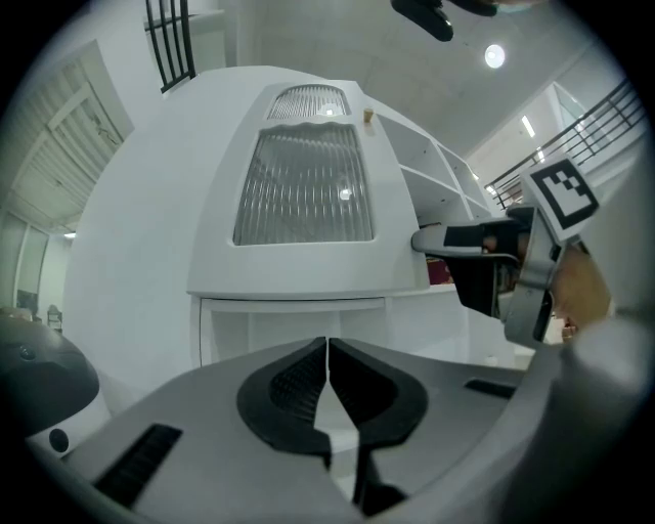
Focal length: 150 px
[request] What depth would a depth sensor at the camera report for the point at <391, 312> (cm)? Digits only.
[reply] 23.5
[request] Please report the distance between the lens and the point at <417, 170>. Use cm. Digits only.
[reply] 61.8
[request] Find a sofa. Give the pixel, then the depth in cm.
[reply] Sofa not found.
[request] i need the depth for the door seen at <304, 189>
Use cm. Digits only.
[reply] 21.1
